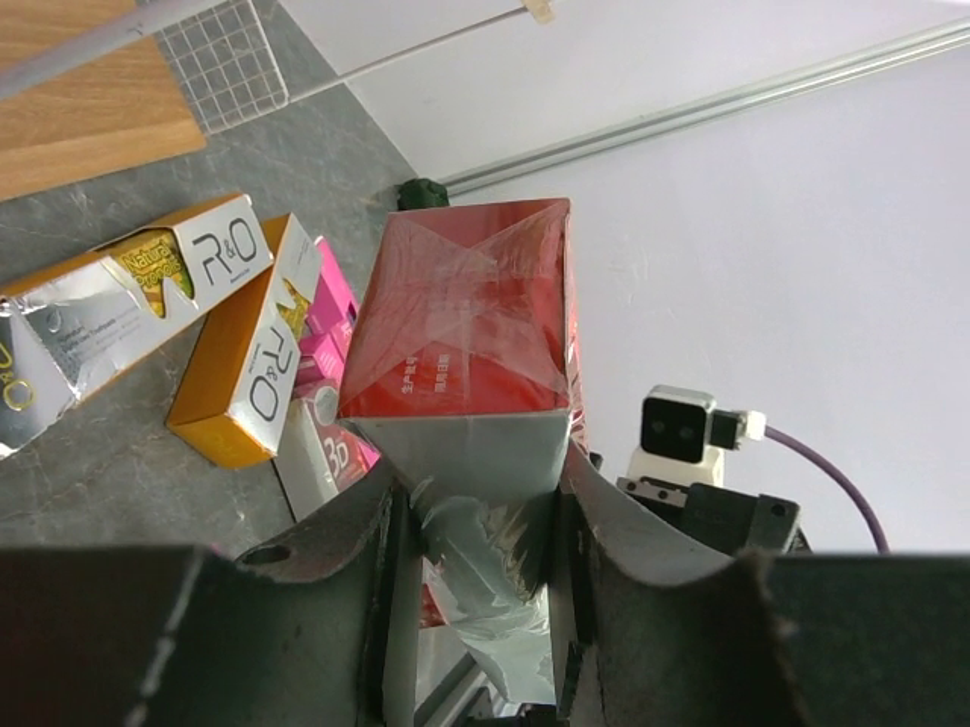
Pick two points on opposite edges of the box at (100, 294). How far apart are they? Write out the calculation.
Actual size: about 4.9 cm
Edges: (74, 259), (144, 355)
Size in the image = sqrt((144 - 74)^2 + (355 - 259)^2) = 119 px
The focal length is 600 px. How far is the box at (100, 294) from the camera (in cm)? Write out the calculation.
Depth = focal length * actual size / size in the image = 600 * 4.9 / 119 = 24.7 cm
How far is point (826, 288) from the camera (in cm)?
86.0
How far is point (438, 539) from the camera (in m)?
0.118
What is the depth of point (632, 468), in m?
0.389
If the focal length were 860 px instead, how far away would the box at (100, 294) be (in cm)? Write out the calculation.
Depth = focal length * actual size / size in the image = 860 * 4.9 / 119 = 35.4 cm
